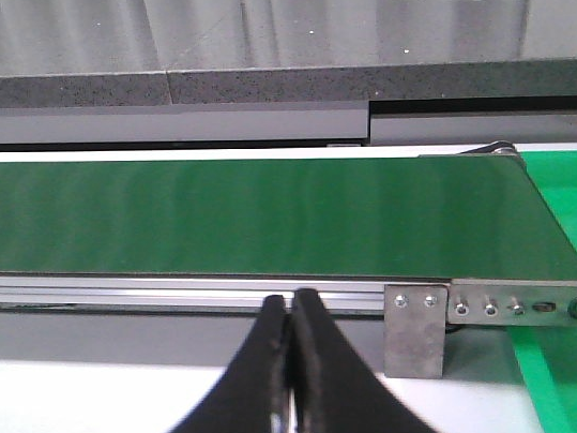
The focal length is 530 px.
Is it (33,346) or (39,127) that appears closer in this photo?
(33,346)

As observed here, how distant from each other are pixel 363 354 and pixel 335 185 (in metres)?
0.119

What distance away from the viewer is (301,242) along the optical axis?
0.325 metres

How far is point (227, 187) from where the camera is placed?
39.0cm

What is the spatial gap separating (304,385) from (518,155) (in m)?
0.374

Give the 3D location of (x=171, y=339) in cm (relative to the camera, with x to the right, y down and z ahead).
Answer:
(-7.9, 8.2, 36.2)

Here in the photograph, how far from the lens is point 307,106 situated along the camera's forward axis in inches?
22.89

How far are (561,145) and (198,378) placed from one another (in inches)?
18.02

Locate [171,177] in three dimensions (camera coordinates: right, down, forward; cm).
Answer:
(-9.1, -3.0, 40.8)

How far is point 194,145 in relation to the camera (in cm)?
62.6

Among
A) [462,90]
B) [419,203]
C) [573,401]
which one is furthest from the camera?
[462,90]

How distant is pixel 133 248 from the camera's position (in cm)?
33.0

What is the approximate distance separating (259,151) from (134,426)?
365 mm

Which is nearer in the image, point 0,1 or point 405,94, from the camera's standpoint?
point 405,94

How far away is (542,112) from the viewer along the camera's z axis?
0.567 metres

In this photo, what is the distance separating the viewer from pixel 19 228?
357mm

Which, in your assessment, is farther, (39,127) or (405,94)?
(39,127)

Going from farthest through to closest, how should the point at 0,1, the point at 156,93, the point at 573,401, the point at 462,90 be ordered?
the point at 0,1
the point at 156,93
the point at 462,90
the point at 573,401

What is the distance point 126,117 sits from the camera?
611mm

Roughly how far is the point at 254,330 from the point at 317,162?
0.326 m

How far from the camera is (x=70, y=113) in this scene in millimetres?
616

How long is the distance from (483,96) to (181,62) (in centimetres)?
33.6

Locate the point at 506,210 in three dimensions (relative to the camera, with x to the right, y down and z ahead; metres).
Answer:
(0.140, -0.004, 0.341)
